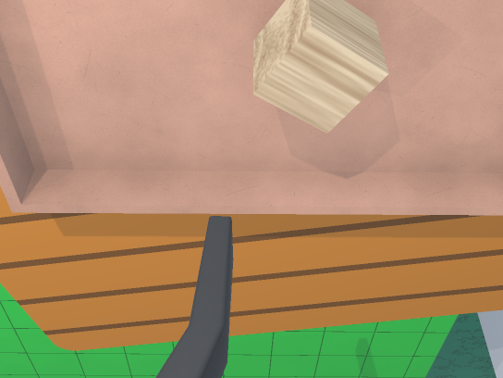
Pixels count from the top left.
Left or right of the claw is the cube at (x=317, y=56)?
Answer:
left
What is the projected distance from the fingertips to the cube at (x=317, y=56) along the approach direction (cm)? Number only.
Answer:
11.0
